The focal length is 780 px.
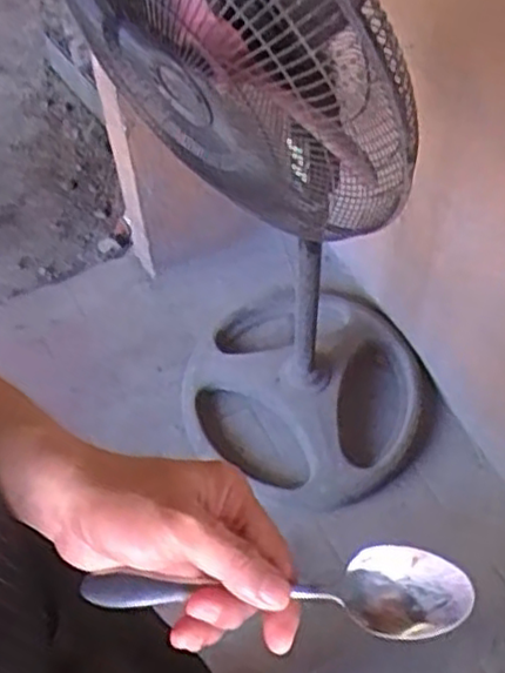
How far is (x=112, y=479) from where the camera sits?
406 mm

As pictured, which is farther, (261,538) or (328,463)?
(328,463)

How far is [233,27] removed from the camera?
24.48 inches

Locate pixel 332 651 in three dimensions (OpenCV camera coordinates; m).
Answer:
(0.137, 0.532, 1.367)

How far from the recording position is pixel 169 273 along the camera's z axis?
171.3 centimetres

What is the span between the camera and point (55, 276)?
1.806m

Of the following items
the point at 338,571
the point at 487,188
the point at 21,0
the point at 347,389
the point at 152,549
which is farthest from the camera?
the point at 21,0

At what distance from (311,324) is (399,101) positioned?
0.769 m

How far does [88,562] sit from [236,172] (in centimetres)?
47.2

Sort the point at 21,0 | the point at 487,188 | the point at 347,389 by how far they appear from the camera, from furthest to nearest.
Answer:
1. the point at 21,0
2. the point at 347,389
3. the point at 487,188

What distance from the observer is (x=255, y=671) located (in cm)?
135.2

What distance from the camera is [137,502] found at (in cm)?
39.1

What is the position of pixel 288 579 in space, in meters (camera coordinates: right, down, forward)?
(0.018, 0.123, 0.406)

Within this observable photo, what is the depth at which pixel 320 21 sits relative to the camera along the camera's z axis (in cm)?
59.2

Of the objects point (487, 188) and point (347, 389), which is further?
point (347, 389)

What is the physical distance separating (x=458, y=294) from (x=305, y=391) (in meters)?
0.346

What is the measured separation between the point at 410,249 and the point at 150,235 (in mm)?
549

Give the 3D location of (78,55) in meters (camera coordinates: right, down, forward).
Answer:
(-0.441, -0.710, 1.954)

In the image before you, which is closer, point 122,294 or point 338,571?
point 338,571

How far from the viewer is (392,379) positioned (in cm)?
155.4

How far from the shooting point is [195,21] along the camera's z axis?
636mm

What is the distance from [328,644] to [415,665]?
148 mm

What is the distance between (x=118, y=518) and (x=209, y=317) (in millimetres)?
1285
